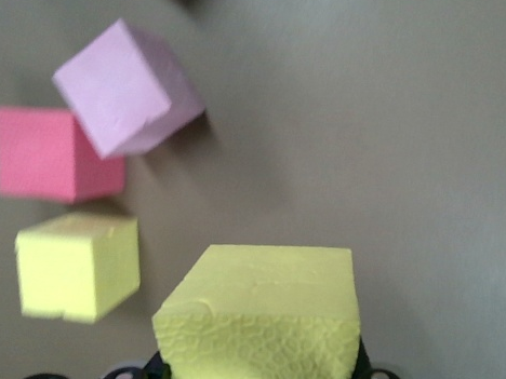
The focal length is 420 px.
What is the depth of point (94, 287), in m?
0.29
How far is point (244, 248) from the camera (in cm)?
17.0
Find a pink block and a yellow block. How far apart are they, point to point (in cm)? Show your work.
Pink block: pixel (48, 159), depth ≈ 28.0 cm
Yellow block: pixel (256, 330), depth ≈ 11.6 cm
Gap in the image plane ≈ 16.8 cm
Depth gap = 28.0 − 11.6 = 16.4 cm
Straight-line distance = √(gap in the image plane² + depth gap²) = √(16.8² + 16.4²) = 23.5 cm
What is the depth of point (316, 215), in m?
0.32
